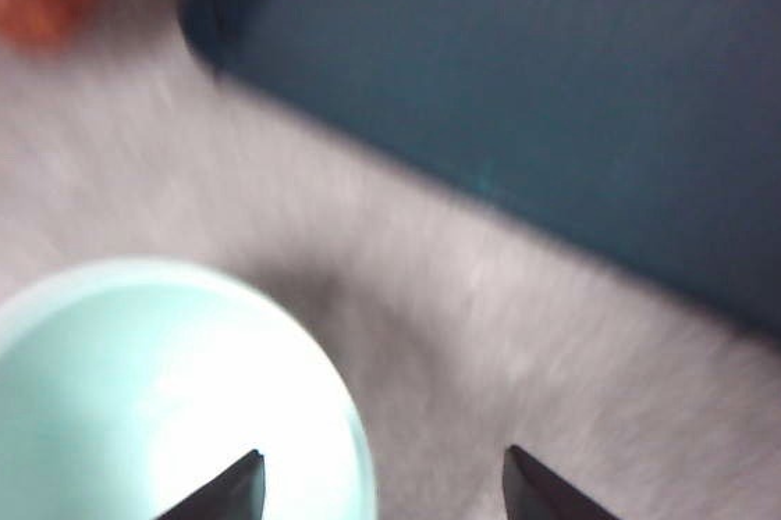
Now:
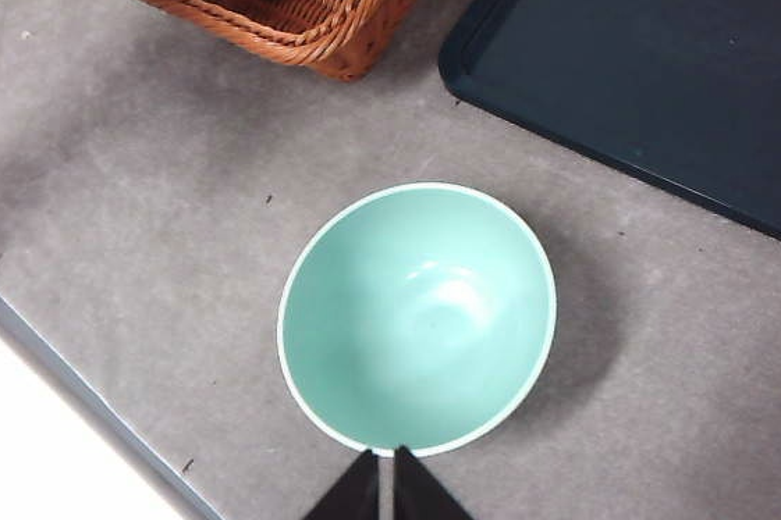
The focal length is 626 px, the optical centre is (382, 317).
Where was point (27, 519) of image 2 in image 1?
out of view
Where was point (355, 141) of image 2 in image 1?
[62, 149]
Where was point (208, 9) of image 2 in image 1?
out of view
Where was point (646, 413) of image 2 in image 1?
out of view
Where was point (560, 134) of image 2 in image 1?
[372, 146]
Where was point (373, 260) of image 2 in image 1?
[86, 380]
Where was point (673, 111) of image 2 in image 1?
[531, 110]
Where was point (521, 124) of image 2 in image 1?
[315, 126]
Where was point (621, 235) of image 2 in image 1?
[469, 305]
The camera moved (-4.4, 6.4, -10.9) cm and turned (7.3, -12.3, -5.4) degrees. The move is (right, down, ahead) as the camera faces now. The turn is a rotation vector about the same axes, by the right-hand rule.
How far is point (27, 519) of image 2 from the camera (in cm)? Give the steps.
In image 1: out of view, so can't triangulate
Depth by eye ≈ 36.0 cm
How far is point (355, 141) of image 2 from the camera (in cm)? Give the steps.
In image 1: (62, 149)
Lens distortion: small
Corrected for the turn = (62, 149) rotated by (-7.3, 12.3, 5.4) degrees = (234, 221)
Shift in x = 234 - 355 = -121 px
Pixels from centre = 234 - 382 = -148 px
Depth = (focal length * move right - pixels from centre * move ahead) / shift = (626 * (-4.4) - (-148) * (-10.9)) / (-121) = (-2754.4 - 1613.2) / (-121) = -4367.6 / (-121) = 36.1 cm
